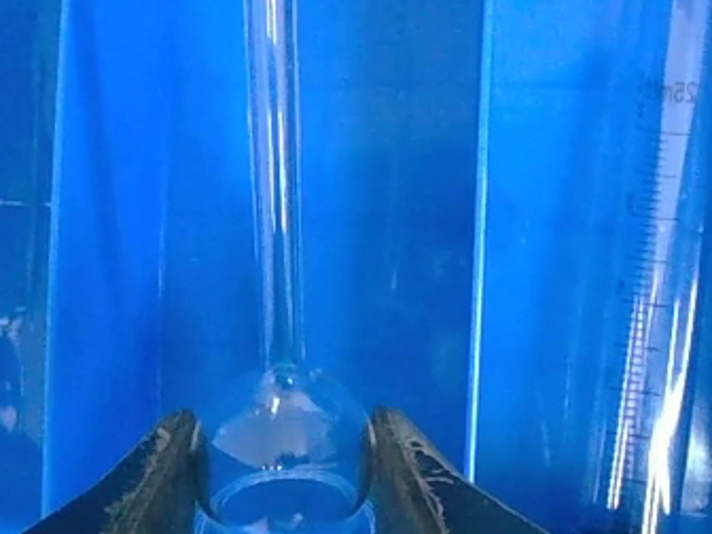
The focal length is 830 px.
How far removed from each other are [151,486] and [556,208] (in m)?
0.133

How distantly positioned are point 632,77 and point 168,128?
0.366 feet

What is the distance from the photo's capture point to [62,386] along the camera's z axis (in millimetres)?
166

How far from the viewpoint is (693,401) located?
196mm

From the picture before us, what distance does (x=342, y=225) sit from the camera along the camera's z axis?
0.205m

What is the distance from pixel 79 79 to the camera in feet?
0.532

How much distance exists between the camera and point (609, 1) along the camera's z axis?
0.619 ft

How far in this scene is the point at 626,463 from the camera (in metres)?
0.197

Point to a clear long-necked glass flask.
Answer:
(282, 452)

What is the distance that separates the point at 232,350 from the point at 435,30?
3.70 inches

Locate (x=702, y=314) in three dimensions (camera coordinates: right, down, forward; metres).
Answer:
(0.079, 0.011, 0.193)

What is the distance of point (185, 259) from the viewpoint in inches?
8.28

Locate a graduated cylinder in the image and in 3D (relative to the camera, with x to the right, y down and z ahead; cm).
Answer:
(670, 217), at (7.2, -1.1, 19.2)

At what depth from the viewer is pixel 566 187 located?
0.194 m

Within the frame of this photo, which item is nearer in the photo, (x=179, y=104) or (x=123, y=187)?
(x=123, y=187)

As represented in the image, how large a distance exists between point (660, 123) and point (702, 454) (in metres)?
0.077

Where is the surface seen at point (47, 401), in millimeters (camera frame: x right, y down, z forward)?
(-61, 27, 162)

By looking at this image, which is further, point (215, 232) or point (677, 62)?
point (215, 232)

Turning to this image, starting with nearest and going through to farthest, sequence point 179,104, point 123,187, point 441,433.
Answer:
point 441,433
point 123,187
point 179,104
